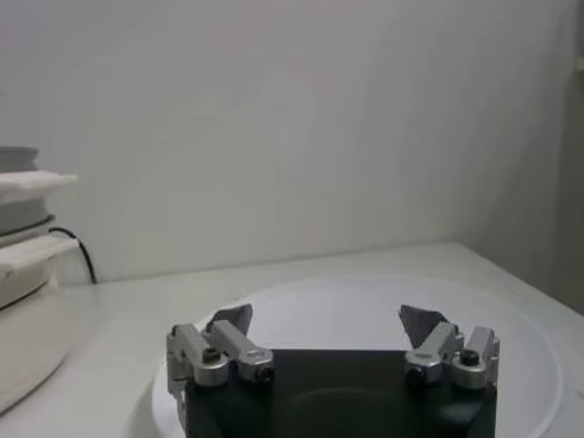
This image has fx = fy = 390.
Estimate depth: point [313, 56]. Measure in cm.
60.6 centimeters.
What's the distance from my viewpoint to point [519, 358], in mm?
I'd say 294 millimeters.
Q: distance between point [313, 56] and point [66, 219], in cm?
Approximately 48.7 centimeters.
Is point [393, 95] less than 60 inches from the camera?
yes
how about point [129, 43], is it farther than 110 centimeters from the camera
no
